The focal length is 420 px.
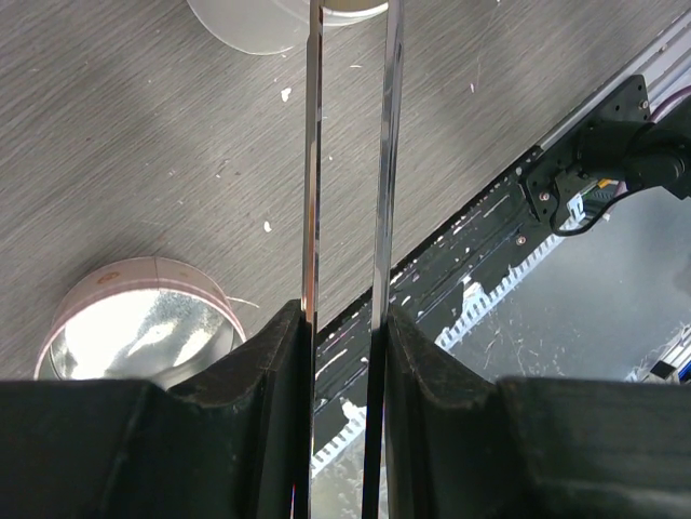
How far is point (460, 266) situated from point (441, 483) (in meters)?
0.43

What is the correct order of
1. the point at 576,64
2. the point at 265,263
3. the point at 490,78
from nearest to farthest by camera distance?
the point at 265,263
the point at 490,78
the point at 576,64

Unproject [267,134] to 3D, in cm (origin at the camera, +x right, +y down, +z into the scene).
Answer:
(-6.2, -10.0, 33.4)

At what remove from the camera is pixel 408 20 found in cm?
35.5

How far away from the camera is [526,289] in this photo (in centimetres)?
51.8

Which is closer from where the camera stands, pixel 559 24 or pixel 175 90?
pixel 175 90

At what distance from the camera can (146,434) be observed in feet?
0.11

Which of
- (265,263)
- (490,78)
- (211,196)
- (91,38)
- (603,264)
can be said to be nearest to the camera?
(91,38)

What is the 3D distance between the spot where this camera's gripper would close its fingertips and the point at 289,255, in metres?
0.23

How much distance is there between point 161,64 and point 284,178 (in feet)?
0.39

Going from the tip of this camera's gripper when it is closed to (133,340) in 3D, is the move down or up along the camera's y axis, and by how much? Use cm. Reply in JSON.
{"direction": "down", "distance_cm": 4.5}

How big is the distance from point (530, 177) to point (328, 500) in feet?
1.40

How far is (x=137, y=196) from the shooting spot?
308 millimetres

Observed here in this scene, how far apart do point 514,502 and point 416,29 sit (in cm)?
39.7

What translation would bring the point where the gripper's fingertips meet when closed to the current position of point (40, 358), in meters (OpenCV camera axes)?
(-0.182, 0.042, 0.103)

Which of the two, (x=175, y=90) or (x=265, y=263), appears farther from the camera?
(x=265, y=263)

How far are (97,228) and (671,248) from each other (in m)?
0.75

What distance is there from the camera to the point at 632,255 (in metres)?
0.60

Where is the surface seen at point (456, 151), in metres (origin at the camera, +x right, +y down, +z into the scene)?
(0.108, -0.108, 0.416)

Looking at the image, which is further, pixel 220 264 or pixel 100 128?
pixel 220 264

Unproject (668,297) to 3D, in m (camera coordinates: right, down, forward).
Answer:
(0.520, 0.059, 0.675)

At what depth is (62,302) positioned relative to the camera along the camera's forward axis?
305mm

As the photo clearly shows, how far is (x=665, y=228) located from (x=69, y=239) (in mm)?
734

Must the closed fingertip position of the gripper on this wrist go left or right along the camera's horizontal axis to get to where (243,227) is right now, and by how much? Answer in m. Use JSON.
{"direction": "left", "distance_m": 0.082}

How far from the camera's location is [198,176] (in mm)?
322

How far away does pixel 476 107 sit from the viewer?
1.347 ft

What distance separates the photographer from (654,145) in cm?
38.5
